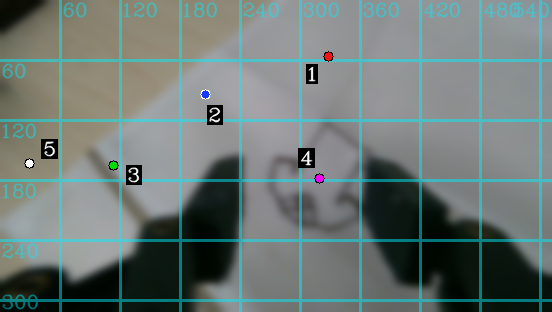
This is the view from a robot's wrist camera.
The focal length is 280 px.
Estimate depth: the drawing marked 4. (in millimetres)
167

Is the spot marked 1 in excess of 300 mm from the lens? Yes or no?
No.

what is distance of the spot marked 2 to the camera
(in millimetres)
208

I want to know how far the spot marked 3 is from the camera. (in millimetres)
203

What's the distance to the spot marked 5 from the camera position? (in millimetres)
219

